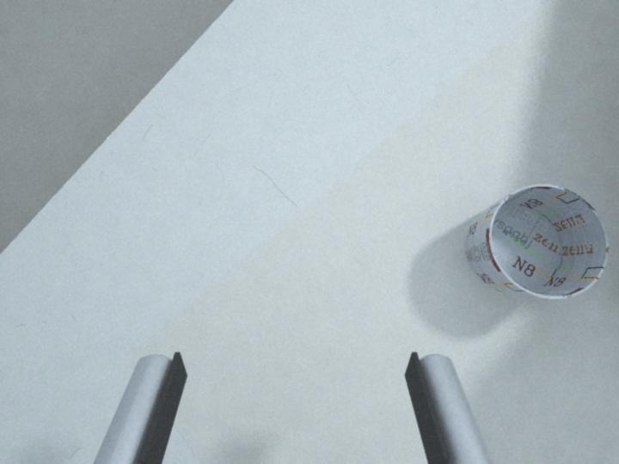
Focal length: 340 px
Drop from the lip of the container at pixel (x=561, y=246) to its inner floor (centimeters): 3
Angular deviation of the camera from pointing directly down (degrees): 10
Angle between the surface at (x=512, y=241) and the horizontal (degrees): 0
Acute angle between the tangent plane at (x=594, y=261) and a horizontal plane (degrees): 88
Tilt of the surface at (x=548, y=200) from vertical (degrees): 3
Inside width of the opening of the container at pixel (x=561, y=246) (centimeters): 5
